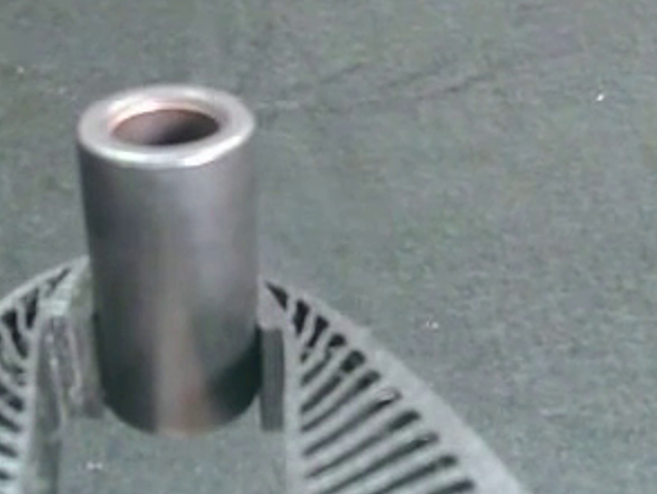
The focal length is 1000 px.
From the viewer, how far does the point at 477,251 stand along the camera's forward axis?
0.215 m

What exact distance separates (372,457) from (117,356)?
0.037 metres

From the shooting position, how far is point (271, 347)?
12.1 centimetres

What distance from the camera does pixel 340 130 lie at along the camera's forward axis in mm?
219

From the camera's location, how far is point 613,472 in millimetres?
202

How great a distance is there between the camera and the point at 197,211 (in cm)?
10.9

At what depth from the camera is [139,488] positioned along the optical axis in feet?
0.586

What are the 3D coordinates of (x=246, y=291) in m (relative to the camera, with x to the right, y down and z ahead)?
(-0.010, 0.005, 0.119)

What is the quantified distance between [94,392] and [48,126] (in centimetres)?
9.3

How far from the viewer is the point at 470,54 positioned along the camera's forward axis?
236mm

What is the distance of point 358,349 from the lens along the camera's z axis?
0.370ft

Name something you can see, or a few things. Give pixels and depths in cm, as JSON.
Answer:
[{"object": "dark metal sleeve", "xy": [164, 247], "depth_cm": 11.0}]

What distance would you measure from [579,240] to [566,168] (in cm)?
1.7

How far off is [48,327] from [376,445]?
3.9cm

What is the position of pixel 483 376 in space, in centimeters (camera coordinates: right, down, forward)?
(3.0, 2.5, 20.4)

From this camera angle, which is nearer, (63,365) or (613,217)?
(63,365)

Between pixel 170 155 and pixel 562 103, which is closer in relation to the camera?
pixel 170 155

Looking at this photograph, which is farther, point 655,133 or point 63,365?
point 655,133
